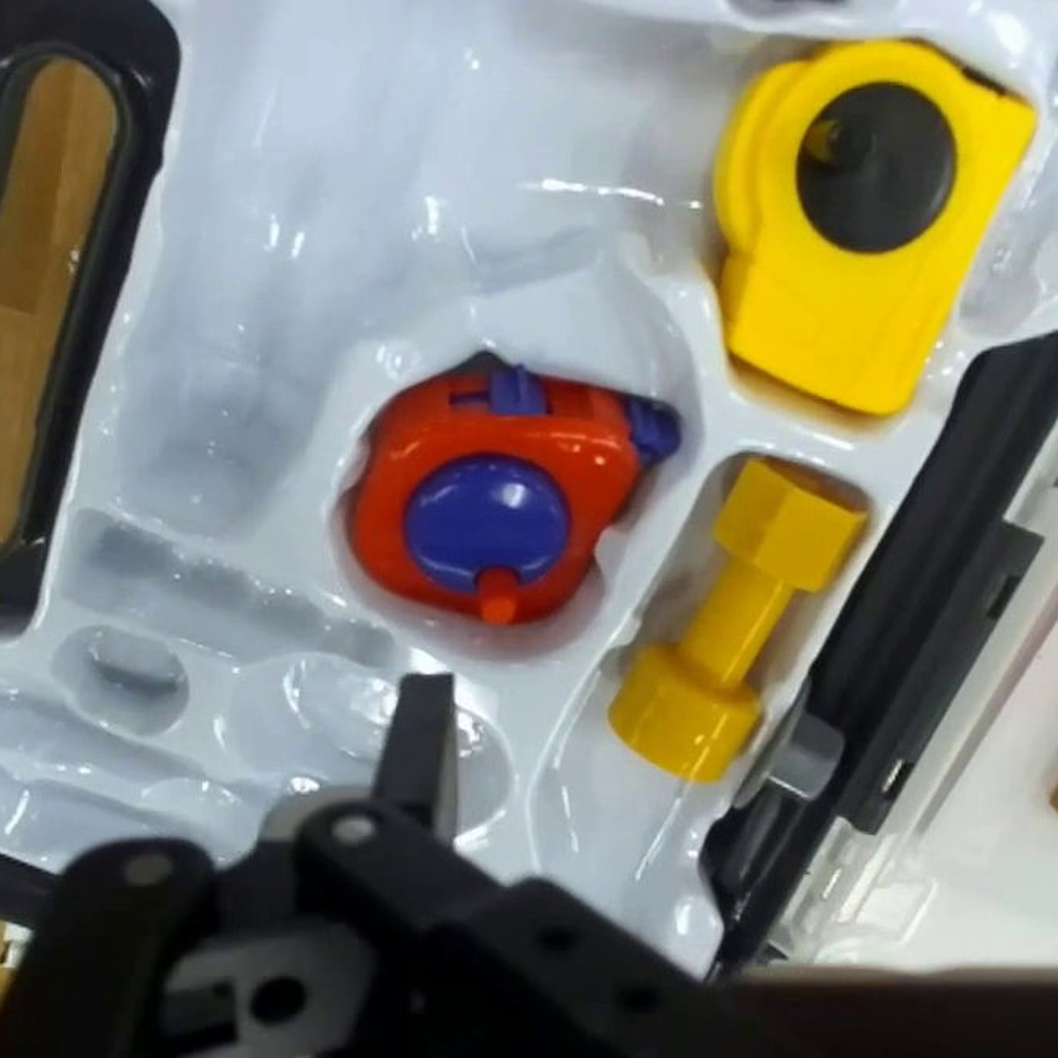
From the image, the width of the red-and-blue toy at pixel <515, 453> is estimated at 5.1 centimeters.
